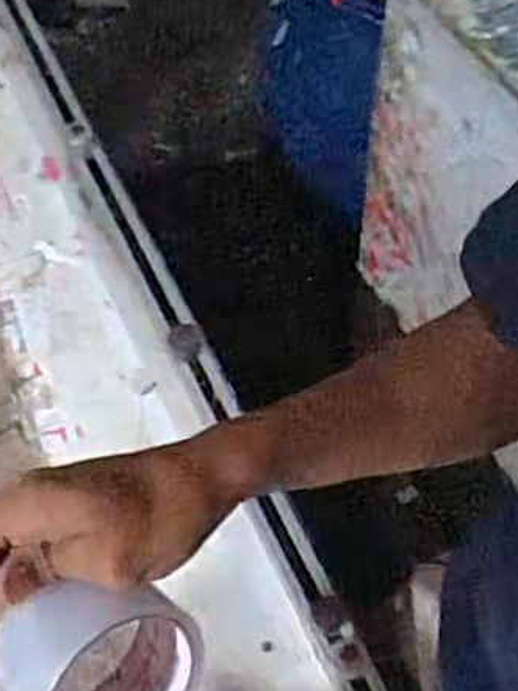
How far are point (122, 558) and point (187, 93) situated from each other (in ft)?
3.46

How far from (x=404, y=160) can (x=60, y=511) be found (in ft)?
2.21

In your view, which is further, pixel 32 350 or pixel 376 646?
pixel 32 350

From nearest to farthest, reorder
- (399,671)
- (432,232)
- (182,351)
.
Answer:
(399,671), (182,351), (432,232)

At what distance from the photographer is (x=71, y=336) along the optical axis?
2.973ft

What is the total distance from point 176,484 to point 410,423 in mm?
139

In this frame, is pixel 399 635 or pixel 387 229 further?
pixel 387 229

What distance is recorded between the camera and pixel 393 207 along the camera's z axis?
1025mm

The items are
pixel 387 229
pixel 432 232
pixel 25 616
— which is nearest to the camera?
pixel 25 616

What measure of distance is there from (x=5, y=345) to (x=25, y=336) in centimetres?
2.3

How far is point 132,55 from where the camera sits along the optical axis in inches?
73.77

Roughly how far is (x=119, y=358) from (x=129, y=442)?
0.281 feet

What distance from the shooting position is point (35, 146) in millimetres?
1046

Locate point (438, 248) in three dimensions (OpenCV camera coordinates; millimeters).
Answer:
(196, -106, 973)

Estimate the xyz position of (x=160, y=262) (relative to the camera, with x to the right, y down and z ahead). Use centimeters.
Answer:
(-10.5, -8.8, 95.0)

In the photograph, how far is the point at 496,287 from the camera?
49.1 cm

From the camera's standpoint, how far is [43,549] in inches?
15.81

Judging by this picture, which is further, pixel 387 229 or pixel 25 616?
pixel 387 229

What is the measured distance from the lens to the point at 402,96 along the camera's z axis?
0.89 metres

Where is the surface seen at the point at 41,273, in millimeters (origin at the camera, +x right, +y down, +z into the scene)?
(-232, -76, 950)

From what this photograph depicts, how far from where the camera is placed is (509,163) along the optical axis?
0.80m

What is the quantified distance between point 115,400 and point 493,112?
44.5 cm

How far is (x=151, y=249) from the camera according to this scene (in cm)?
96.3
